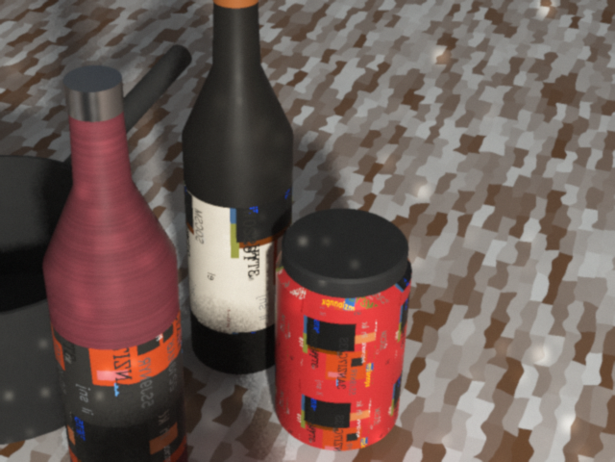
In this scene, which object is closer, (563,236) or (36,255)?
(36,255)

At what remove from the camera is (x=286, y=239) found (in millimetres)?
718

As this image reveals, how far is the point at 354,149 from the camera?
110.3 centimetres

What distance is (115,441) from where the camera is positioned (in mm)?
669

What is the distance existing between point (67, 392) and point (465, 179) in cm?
51.7

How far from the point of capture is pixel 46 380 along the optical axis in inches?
29.58

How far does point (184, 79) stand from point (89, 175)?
0.643 metres

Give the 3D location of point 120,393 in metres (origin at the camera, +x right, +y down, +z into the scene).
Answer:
(-0.109, 0.094, 0.647)

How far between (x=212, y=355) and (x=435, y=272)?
219mm

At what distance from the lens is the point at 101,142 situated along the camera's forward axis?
22.71 inches

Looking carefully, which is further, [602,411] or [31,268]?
[31,268]

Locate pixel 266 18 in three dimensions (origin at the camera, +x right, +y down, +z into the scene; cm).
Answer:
(-5.0, -25.7, 134.9)

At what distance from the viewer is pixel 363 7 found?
138.3 cm

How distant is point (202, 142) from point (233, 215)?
0.054m

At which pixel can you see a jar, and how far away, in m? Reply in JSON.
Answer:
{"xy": [340, 327], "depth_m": 0.700}

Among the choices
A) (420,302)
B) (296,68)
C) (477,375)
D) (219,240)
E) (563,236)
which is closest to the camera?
(219,240)

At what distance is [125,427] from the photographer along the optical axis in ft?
2.177

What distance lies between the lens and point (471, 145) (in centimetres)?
111.4
